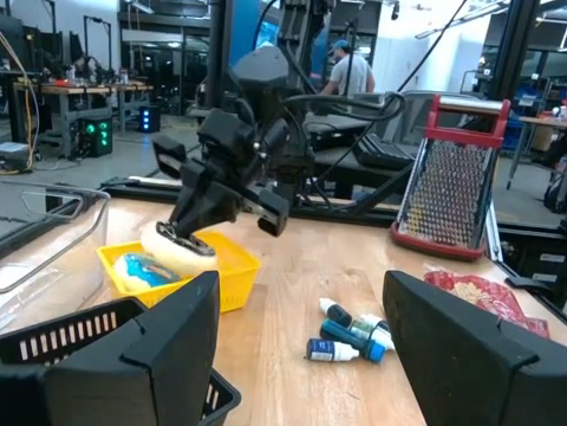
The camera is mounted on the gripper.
**Question:** I want a half-size crop that includes the part of the black basket at 43,343. Which half do I discard, right or left?
**Answer:** right

**Question:** To place a caption next to the small bottle at 326,350 outside the gap between the small bottle at 326,350 and the gripper, should it sit to the right or left of the small bottle at 326,350?
**Answer:** right

